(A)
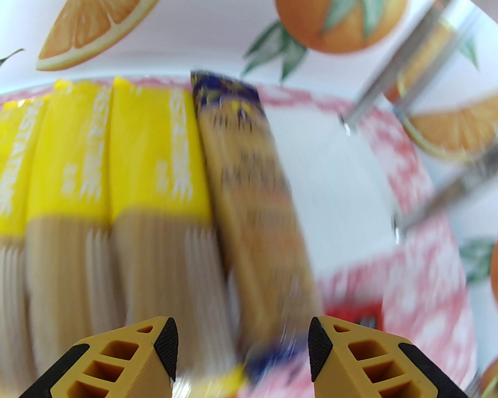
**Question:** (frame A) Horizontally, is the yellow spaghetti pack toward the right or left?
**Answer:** Left

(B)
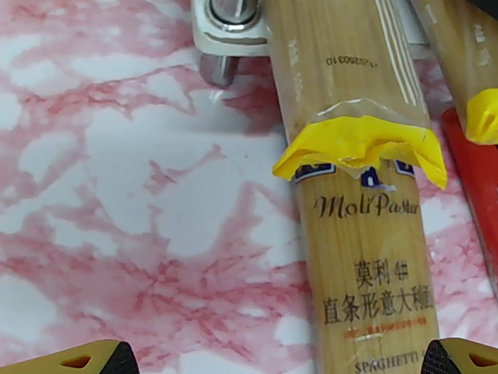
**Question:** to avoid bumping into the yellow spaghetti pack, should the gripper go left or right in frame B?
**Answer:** Left

